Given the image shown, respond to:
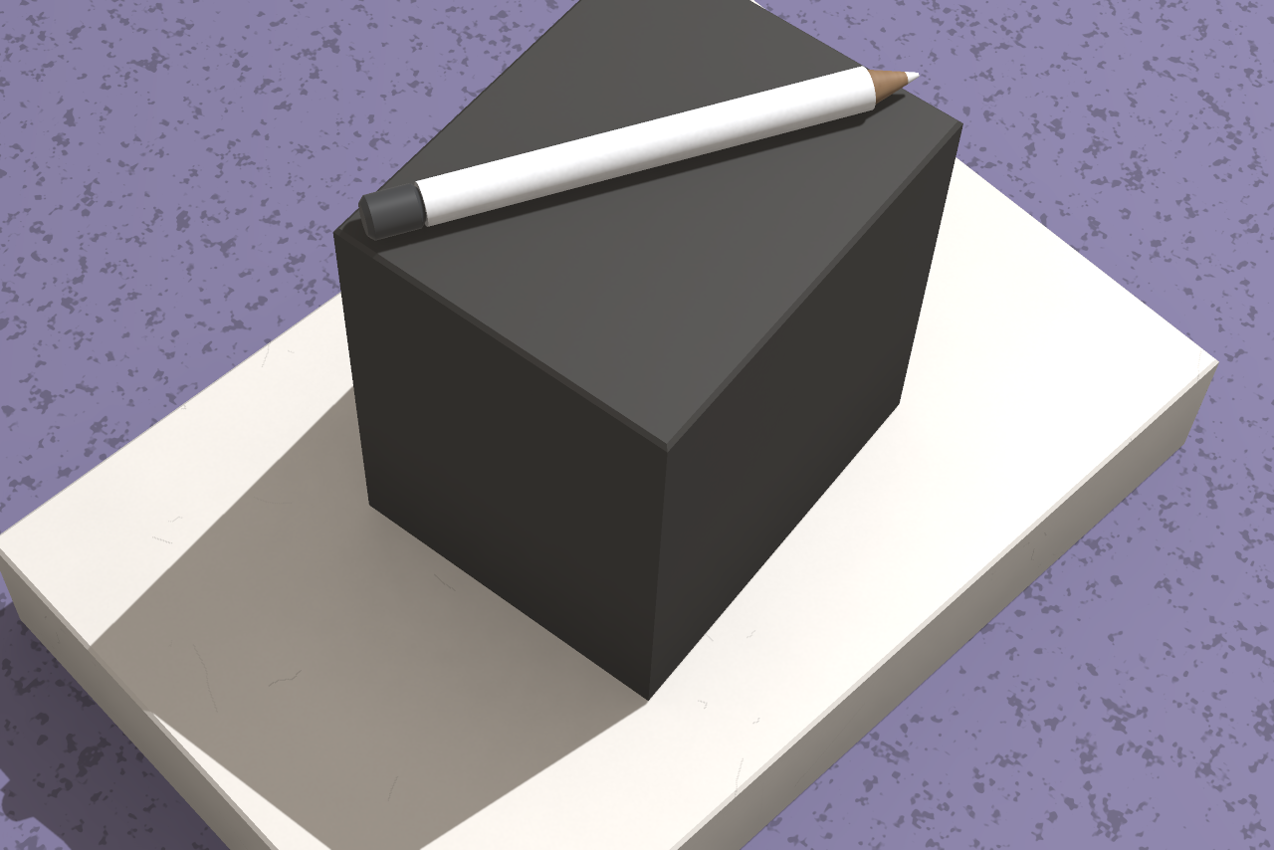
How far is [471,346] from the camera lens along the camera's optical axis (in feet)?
1.261

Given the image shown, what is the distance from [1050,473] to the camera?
473mm

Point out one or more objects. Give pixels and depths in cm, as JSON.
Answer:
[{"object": "pen", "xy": [625, 150], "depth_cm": 38.9}]

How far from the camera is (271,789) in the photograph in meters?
0.430

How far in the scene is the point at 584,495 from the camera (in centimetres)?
39.6

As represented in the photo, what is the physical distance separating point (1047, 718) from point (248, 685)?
0.537 ft

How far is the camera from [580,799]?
0.431 m

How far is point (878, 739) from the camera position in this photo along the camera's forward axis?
47.7 cm

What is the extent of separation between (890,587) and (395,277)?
0.422 ft

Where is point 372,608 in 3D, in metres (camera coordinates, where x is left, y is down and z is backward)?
(0.051, 0.036, -0.451)

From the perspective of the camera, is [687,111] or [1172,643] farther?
[1172,643]

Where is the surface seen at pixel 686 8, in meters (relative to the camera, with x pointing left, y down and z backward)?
(-0.009, -0.074, -0.416)

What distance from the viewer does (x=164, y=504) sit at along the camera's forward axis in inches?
18.21

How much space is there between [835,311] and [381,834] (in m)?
0.127

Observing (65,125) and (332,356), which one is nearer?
(332,356)

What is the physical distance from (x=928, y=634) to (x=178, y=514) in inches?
5.92

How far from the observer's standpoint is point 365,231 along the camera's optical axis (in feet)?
1.261
